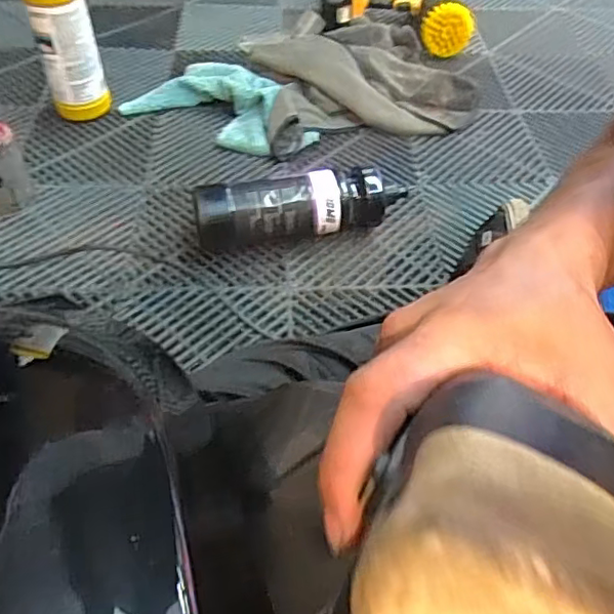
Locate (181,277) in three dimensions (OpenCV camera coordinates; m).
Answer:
(-0.153, -0.037, 0.739)

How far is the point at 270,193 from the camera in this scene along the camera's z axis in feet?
2.375

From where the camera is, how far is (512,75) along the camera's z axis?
1072mm

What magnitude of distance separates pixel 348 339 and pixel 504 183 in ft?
1.554

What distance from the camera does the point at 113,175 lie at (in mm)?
857

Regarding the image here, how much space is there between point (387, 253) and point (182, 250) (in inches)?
10.36

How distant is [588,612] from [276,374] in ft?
1.335

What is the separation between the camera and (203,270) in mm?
750

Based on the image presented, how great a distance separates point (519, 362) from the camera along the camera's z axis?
206 millimetres

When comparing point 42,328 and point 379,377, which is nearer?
point 379,377

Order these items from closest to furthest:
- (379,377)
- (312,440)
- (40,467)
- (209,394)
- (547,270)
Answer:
(379,377) < (547,270) < (40,467) < (312,440) < (209,394)

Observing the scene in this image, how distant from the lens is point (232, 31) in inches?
44.90

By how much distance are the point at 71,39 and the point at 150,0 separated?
46.7 centimetres

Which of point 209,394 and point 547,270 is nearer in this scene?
point 547,270

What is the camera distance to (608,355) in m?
0.216

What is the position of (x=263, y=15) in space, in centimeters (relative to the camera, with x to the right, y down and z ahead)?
(-8.7, -59.0, 119.5)

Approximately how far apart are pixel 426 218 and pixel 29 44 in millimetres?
774

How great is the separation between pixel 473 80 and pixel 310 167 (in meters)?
0.361

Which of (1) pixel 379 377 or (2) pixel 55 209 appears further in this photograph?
(2) pixel 55 209

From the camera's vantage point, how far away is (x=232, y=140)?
2.903 feet

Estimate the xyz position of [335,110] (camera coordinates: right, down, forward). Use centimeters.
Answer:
(4.5, -30.9, 93.5)

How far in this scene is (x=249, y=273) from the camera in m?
0.752

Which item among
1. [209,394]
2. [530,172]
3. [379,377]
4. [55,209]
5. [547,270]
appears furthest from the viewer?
[530,172]
